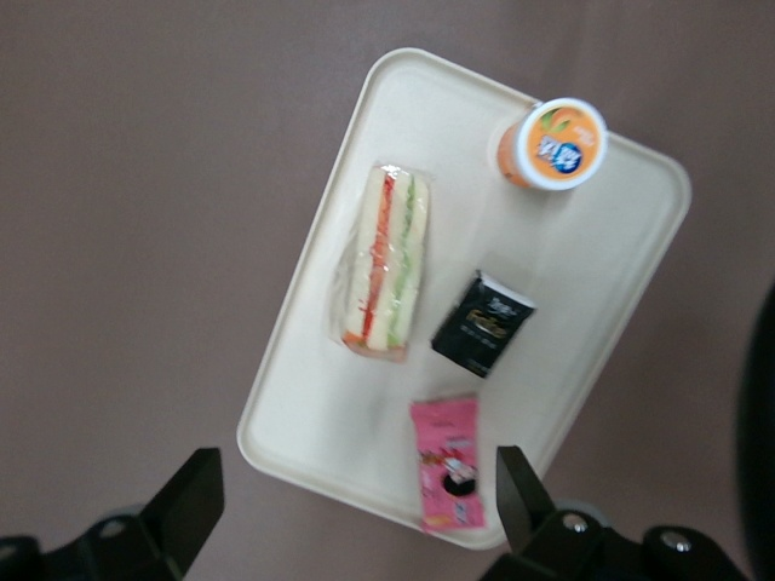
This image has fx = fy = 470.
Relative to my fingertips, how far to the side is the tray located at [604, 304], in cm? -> 18.5 cm right
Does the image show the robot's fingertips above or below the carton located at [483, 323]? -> below
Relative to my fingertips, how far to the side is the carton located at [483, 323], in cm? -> 8.0 cm right
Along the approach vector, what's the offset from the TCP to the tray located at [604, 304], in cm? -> 23.6 cm
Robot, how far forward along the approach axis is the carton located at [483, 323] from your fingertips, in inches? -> 8.4 in
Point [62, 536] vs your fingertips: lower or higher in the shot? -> lower
